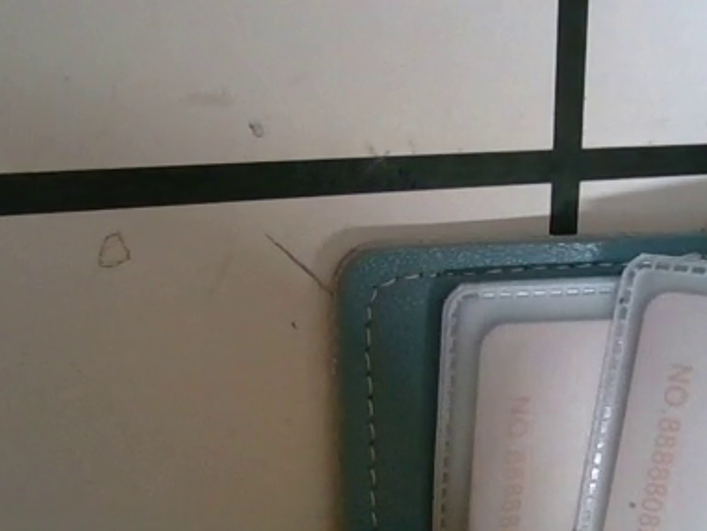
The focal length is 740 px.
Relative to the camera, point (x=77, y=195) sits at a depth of 7.5 centimetres.
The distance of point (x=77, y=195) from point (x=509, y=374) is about 5.0 centimetres.
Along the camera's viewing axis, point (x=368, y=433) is 8.6 centimetres out.
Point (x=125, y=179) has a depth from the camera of 7.6 centimetres.
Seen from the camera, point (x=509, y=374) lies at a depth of 8.6 centimetres.
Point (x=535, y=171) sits 8.7 centimetres from the camera.
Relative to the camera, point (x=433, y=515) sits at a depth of 8.9 centimetres.
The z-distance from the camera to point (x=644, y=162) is 9.0 centimetres.
